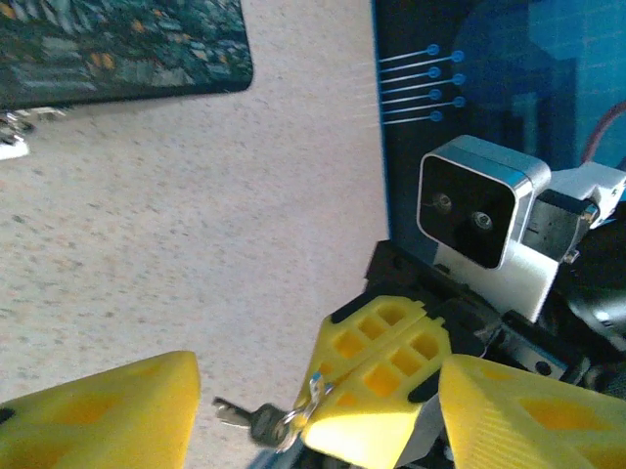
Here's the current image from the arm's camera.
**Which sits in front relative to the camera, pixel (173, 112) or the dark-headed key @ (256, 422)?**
The dark-headed key @ (256, 422) is closer to the camera.

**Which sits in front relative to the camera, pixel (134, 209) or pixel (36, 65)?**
Pixel (36, 65) is closer to the camera.

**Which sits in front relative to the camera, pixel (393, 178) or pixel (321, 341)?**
Pixel (321, 341) is closer to the camera.

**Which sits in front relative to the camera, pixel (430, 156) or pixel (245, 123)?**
Pixel (430, 156) is closer to the camera.

